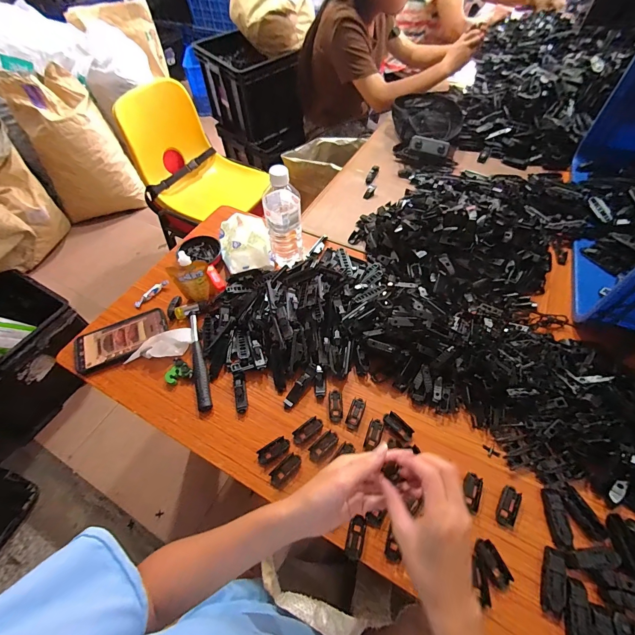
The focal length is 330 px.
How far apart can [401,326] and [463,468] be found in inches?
8.82

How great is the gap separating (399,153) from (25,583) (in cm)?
107.1

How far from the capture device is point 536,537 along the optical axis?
427 mm

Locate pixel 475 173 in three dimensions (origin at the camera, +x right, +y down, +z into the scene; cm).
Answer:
(42.5, -38.7, 88.3)

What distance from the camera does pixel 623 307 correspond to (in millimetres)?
532

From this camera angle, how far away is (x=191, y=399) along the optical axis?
1.799 ft

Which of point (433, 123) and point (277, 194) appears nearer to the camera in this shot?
point (277, 194)

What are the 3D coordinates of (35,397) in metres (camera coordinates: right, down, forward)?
(-1.139, 0.322, 1.329)

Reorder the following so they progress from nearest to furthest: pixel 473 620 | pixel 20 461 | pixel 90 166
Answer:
pixel 473 620
pixel 20 461
pixel 90 166

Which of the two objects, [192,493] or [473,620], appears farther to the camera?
[192,493]

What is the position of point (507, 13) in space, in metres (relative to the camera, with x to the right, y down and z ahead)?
(0.930, -1.487, 1.608)

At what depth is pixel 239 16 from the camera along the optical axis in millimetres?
1531

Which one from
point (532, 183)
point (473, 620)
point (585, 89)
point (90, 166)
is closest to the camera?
point (473, 620)

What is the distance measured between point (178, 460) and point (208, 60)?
1.766 meters

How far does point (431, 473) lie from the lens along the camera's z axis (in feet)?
0.987

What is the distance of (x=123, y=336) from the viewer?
0.616 metres

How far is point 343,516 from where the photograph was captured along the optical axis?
35.1 cm

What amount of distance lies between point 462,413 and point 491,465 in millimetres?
80

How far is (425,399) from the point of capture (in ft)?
1.717

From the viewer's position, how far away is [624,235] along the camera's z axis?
68.5 centimetres

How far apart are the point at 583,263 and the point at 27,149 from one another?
2.409 m

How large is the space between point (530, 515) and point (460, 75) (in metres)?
1.548

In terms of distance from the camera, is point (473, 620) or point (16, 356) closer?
point (473, 620)
